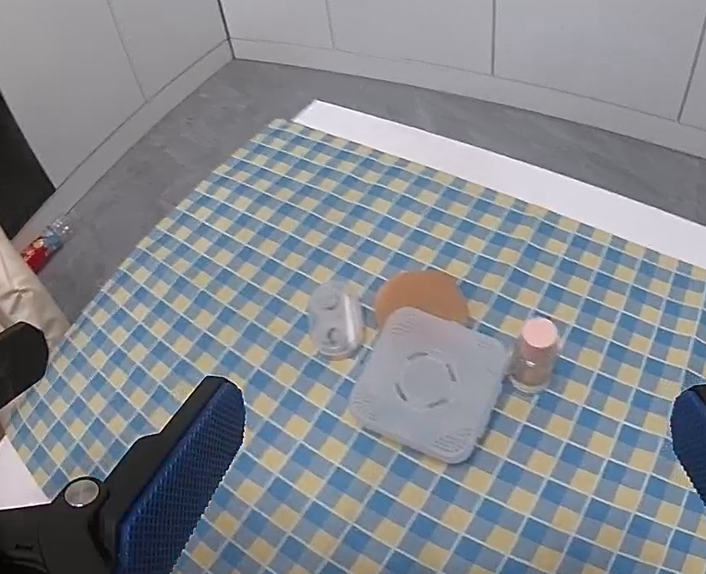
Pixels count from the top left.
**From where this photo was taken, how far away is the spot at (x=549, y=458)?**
about 28.8 cm

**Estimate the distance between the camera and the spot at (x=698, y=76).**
about 85.5 cm

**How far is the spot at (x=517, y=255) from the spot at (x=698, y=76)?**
about 87.8 cm

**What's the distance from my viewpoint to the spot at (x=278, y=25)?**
about 138.8 cm

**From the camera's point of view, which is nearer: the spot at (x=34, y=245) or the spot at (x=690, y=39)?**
the spot at (x=690, y=39)

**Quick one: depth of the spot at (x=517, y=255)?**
about 38.1 cm

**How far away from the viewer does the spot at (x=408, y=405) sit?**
about 29.6 cm

